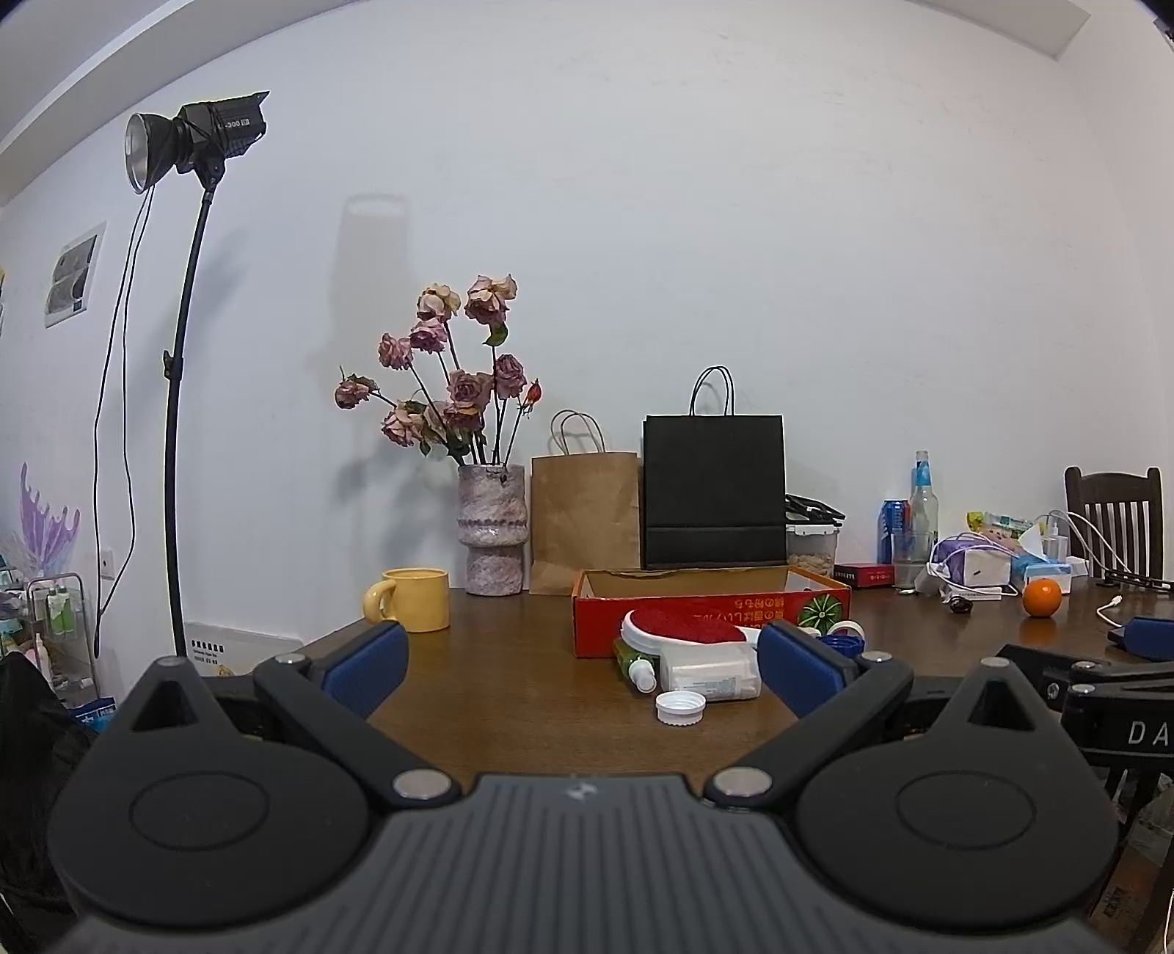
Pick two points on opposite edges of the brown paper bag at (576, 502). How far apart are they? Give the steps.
True size ≈ 20.2 cm
Opposite edges: (532, 502), (637, 503)
Size in pixels = sqrt((637 - 532)^2 + (503 - 502)^2) = 105 px
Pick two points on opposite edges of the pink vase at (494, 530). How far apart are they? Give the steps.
True size ≈ 12.7 cm
Opposite edges: (458, 530), (527, 530)
Size in pixels = 527 - 458 = 69 px
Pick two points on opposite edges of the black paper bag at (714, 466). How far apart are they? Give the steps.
True size ≈ 25.2 cm
Opposite edges: (642, 469), (782, 464)
Size in pixels = sqrt((782 - 642)^2 + (469 - 464)^2) = 140 px
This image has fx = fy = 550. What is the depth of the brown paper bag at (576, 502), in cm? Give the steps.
Distance = focal length * true size / size in pixels = 550 * 20.2 / 105 = 105.8 cm
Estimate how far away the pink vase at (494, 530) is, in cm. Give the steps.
Distance = focal length * true size / size in pixels = 550 * 12.7 / 69 = 101.2 cm
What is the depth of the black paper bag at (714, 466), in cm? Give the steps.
Distance = focal length * true size / size in pixels = 550 * 25.2 / 140 = 99.0 cm
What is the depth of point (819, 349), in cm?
103.1
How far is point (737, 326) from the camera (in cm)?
104.7
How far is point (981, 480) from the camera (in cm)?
99.2
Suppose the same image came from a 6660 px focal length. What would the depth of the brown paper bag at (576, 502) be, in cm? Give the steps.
Distance = focal length * true size / size in pixels = 6660 * 20.2 / 105 = 1281.3 cm
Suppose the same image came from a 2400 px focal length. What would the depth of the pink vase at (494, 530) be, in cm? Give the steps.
Distance = focal length * true size / size in pixels = 2400 * 12.7 / 69 = 441.7 cm
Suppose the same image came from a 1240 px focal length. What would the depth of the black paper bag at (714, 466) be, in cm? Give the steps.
Distance = focal length * true size / size in pixels = 1240 * 25.2 / 140 = 223.2 cm
